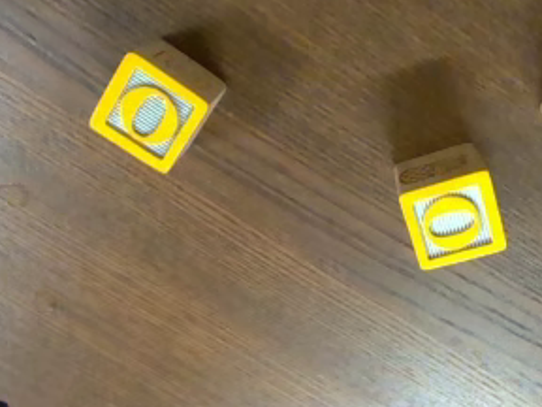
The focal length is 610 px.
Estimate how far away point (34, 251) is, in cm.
25.7
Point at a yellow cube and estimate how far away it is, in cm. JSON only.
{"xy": [164, 93], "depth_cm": 19.4}
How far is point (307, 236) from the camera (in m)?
0.24
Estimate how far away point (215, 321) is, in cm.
26.3
